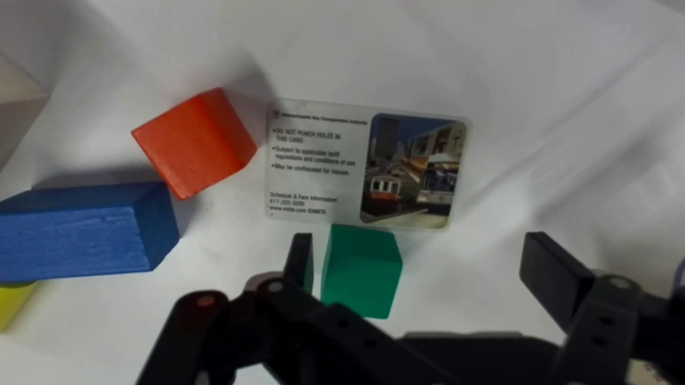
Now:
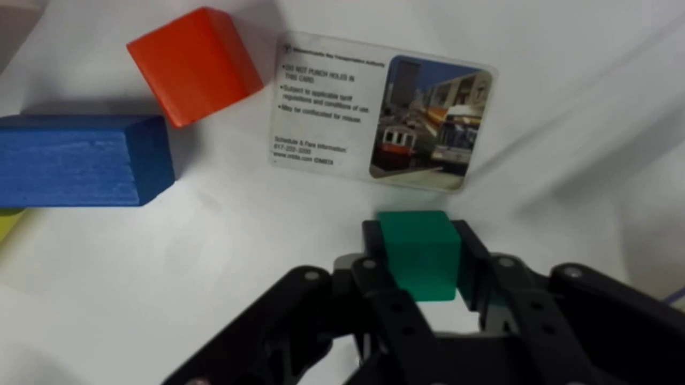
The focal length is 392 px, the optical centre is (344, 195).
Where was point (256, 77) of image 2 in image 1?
[250, 145]
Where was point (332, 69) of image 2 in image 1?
[319, 129]
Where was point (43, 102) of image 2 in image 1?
[53, 177]
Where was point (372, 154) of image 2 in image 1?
[361, 202]
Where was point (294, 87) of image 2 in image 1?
[285, 147]
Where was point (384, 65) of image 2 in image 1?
[367, 123]
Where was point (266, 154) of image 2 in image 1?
[263, 209]
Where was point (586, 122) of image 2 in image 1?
[555, 160]
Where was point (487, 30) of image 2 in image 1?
[458, 87]
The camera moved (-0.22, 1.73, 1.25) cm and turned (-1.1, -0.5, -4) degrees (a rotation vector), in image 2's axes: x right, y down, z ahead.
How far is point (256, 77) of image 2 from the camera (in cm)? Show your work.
In image 1: (250, 145)
Lens distortion: small
With the camera's turn undone = (250, 145) rotated by (1.1, 0.5, 4) degrees = (257, 131)
Disparity in y = 131 − 77 = 54 px
Pixels from centre = 131 − 195 = -64 px
Depth = (focal length × move down − pixels from centre × move ahead) ÷ disparity = (392 × 1.73 − (-64) × 1.25) ÷ 54 = (678.16 − (-80)) ÷ 54 = 758.16 ÷ 54 = 14.0 cm
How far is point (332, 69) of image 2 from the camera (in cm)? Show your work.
In image 1: (319, 129)
Lens distortion: small
With the camera's turn undone = (319, 129) rotated by (1.1, 0.5, 4) degrees = (327, 120)
Disparity in y = 120 − 69 = 51 px
Pixels from centre = 120 − 195 = -75 px
Depth = (focal length × move down − pixels from centre × move ahead) ÷ disparity = (392 × 1.73 − (-75) × 1.25) ÷ 51 = (678.16 − (-93.75)) ÷ 51 = 771.91 ÷ 51 = 15.1 cm
